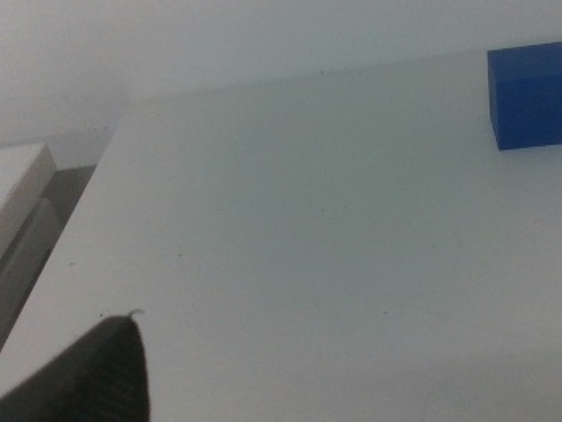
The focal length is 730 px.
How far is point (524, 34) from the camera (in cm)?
61.3
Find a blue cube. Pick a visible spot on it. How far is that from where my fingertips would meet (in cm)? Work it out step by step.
Where the fingertips would meet: at (368, 365), depth ~ 11.9 cm
Blue cube: at (532, 71), depth ~ 44.6 cm
Ahead = object depth - fingertip depth = 44.6 - 11.9 = 32.7 cm
Right of the fingertips ~ 11.1 cm
Down from the fingertips ~ -9.5 cm
Straight-line distance = sqrt(ahead**2 + right**2 + down**2) = sqrt(32.7**2 + 11.1**2 + (-9.5)**2) = 35.8 cm
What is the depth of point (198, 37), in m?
0.609
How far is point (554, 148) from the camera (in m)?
0.471
